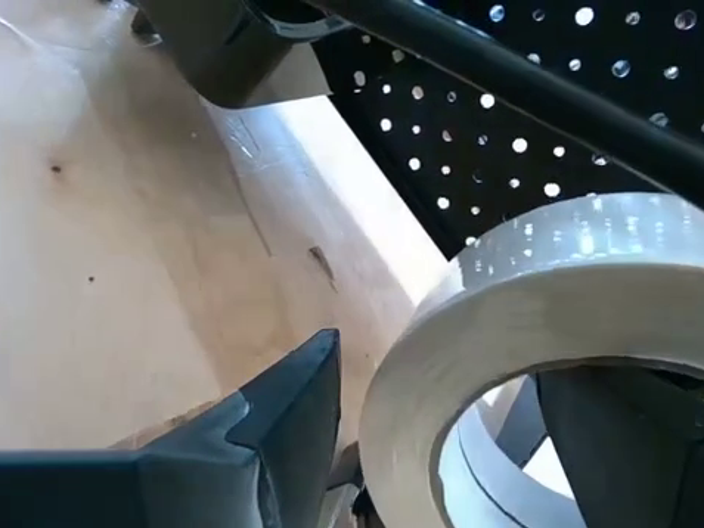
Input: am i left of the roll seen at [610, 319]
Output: Yes.
